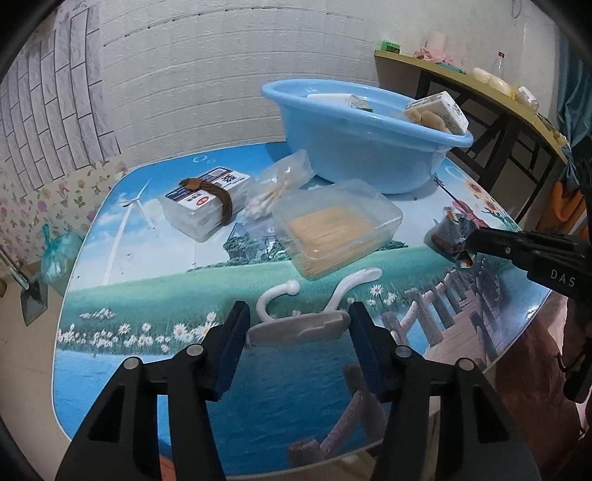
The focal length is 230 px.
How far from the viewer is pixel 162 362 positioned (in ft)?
0.223

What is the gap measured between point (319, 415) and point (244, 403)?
41 millimetres

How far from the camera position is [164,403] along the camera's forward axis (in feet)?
0.301

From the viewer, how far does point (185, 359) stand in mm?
68

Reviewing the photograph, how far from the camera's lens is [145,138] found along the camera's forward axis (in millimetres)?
557

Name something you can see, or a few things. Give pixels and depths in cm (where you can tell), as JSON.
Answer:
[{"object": "picture-printed table", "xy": [148, 281], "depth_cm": 14.7}, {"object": "side table", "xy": [481, 85]}, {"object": "banded card box", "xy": [207, 203], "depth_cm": 16.1}, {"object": "white plastic hook", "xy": [296, 328], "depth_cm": 10.9}, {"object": "clear toothpick box", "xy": [333, 229]}, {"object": "dark wad", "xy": [444, 236], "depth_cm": 16.8}]

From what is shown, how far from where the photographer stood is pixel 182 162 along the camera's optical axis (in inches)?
10.70

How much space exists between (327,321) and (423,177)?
193 mm

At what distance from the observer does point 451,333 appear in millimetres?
129

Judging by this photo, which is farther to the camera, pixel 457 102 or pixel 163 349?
pixel 457 102

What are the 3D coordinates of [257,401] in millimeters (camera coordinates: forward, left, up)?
(102, 22, -84)

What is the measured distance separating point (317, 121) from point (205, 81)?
0.584 m

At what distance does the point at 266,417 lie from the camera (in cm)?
9.6

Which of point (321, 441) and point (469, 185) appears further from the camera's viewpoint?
point (469, 185)

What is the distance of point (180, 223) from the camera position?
0.172 m

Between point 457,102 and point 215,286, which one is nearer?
point 215,286

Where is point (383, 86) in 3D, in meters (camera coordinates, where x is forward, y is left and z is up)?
(0.649, -0.322, 0.601)

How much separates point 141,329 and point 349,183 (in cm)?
21.3
